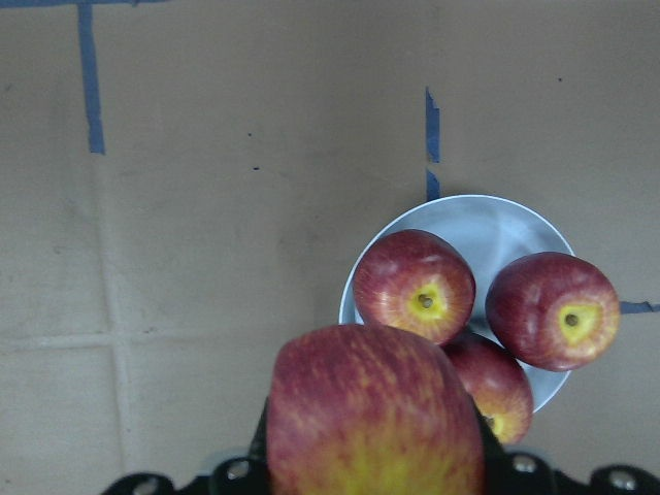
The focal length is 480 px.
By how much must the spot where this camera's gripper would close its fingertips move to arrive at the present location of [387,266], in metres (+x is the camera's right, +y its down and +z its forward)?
(0.021, -0.046, 0.129)

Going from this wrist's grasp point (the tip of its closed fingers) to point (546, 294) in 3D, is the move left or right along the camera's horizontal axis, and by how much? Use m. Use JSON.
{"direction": "right", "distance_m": 0.120}

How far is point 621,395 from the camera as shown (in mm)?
386

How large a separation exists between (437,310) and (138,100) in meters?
0.246

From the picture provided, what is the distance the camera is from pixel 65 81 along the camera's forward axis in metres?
0.327

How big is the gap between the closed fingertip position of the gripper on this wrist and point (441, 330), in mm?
142

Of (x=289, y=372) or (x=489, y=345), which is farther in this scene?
(x=489, y=345)

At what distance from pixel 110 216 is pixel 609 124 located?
0.370m

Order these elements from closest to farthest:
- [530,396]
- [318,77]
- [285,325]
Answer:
[530,396] < [318,77] < [285,325]

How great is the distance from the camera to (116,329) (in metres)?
0.353

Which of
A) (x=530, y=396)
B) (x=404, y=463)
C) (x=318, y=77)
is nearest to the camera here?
(x=404, y=463)

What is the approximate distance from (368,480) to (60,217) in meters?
0.314

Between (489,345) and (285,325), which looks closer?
(489,345)

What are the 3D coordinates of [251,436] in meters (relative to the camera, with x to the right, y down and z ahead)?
(-0.063, 0.146, 0.371)

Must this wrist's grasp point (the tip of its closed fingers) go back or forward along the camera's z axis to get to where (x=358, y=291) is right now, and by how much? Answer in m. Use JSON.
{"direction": "forward", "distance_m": 0.141}

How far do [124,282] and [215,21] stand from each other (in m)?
0.195

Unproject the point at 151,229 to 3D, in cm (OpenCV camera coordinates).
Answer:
(-13.0, -1.3, 34.4)

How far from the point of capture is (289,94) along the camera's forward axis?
1.108ft

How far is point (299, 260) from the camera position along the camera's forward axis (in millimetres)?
354

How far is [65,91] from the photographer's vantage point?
1.076ft

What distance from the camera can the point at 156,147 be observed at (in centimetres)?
33.7

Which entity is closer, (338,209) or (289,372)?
(289,372)

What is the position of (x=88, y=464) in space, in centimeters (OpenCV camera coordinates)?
(-18.7, 16.6, 36.5)

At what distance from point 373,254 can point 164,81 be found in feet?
0.615

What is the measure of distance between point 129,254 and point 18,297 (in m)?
0.087

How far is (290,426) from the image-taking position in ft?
0.382

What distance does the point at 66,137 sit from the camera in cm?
33.2
